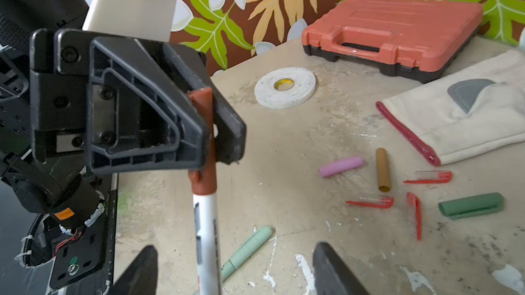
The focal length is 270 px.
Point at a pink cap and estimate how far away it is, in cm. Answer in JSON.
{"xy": [341, 167], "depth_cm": 35.2}
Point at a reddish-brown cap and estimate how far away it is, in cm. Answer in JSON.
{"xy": [203, 185], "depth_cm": 10.5}
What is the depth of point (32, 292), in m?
0.355
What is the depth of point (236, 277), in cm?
30.0
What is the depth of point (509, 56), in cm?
40.0
